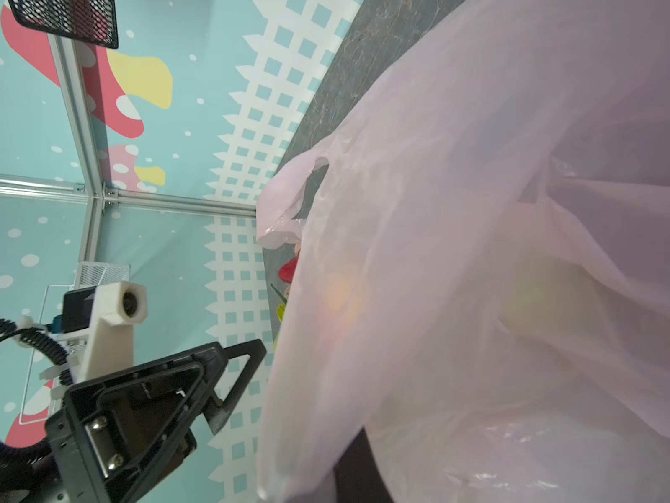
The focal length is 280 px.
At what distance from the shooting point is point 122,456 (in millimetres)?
155

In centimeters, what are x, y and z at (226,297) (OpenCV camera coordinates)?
(-31.5, 12.4, 82.5)

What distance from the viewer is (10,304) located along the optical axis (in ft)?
1.954

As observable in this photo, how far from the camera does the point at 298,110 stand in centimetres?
66.4

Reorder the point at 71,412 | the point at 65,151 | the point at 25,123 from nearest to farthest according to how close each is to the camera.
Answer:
the point at 71,412 < the point at 25,123 < the point at 65,151

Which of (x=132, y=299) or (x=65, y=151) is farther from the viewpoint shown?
(x=65, y=151)

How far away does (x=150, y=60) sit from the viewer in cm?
51.1

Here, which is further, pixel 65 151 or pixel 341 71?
pixel 65 151

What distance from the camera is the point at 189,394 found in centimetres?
16.4

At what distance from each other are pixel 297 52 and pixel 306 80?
2.37 inches

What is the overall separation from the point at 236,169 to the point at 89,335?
658 mm

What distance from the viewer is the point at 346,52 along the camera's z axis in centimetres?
49.4

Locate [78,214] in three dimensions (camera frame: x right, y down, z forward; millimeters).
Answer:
(-655, -89, 716)

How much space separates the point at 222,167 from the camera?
0.776 meters

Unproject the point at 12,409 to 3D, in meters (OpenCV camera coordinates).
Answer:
(-0.610, 0.280, 0.545)

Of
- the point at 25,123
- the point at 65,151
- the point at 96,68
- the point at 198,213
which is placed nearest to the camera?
the point at 96,68

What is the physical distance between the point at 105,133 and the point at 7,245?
32.1cm

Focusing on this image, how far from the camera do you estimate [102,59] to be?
1.623 feet

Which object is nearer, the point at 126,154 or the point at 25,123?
the point at 25,123

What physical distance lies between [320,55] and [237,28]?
162mm

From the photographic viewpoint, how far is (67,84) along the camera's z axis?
0.485 m

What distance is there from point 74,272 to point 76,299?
619mm

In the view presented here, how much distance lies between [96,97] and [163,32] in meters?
0.202
